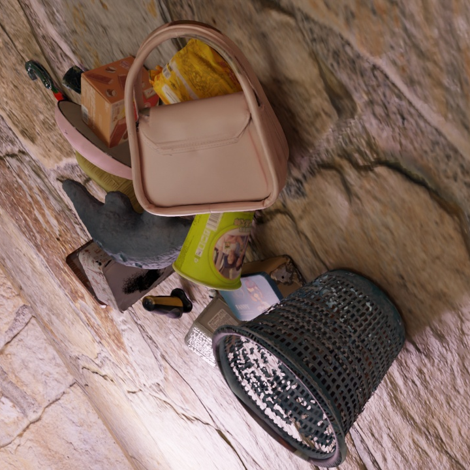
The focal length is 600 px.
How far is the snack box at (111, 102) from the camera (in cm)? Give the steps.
Edges: (84, 71), (116, 145)
Physical span ≈ 12.5 cm
Span in the image = √((116 - 84)² + (145 - 71)²) = 81 px
Distance = focal length · physical span / span in the image = 600 · 12.5 / 81 = 92.6 cm
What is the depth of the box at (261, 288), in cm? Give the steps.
Edges: (228, 306), (293, 261)
Physical span ≈ 13.0 cm
Span in the image = √((293 - 228)² + (306 - 261)²) = 79 px
Distance = focal length · physical span / span in the image = 600 · 13.0 / 79 = 98.7 cm
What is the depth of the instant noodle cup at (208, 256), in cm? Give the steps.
Edges: (174, 261), (244, 261)
Physical span ≈ 10.6 cm
Span in the image = 244 - 174 = 70 px
Distance = focal length · physical span / span in the image = 600 · 10.6 / 70 = 90.9 cm
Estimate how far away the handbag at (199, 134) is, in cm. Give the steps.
Edges: (194, 20), (194, 214)
Physical span ≈ 23.8 cm
Span in the image = 214 - 20 = 194 px
Distance = focal length · physical span / span in the image = 600 · 23.8 / 194 = 73.6 cm
